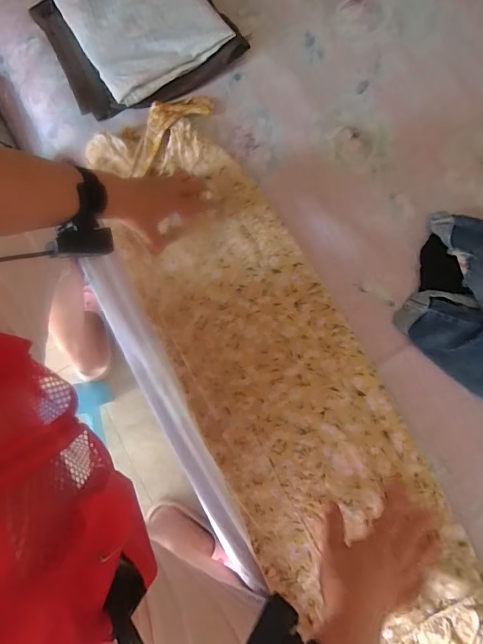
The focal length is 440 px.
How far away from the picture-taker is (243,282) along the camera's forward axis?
60.1cm

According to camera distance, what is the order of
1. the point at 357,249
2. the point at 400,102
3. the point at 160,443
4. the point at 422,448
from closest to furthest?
the point at 422,448
the point at 357,249
the point at 400,102
the point at 160,443

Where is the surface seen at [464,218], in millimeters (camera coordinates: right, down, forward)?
(301, -148, 615)

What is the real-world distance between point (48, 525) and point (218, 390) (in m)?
0.278

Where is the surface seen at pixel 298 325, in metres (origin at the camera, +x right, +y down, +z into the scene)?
(0.070, -0.001, 0.588)

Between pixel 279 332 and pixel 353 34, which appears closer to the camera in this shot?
pixel 279 332

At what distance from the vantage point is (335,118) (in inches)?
26.92

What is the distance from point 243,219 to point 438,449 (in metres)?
0.382

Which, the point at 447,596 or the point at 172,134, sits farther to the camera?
the point at 172,134

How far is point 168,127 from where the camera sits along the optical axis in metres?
0.627

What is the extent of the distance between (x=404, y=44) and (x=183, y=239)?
524 millimetres

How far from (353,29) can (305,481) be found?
73.9 cm

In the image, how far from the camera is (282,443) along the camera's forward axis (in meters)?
0.559

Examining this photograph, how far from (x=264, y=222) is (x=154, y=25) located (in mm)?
368

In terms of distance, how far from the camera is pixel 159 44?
2.090 feet

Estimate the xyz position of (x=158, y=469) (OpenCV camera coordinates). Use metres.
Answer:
(-0.190, 0.314, 0.990)

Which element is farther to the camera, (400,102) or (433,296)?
(400,102)

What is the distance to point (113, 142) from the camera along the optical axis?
60.5 centimetres

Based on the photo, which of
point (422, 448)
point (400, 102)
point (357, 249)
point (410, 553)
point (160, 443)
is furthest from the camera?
point (160, 443)

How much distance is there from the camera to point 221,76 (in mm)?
691

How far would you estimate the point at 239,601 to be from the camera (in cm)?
53.5

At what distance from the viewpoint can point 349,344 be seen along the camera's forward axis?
1.904 ft

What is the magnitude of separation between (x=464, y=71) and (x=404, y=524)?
2.290ft
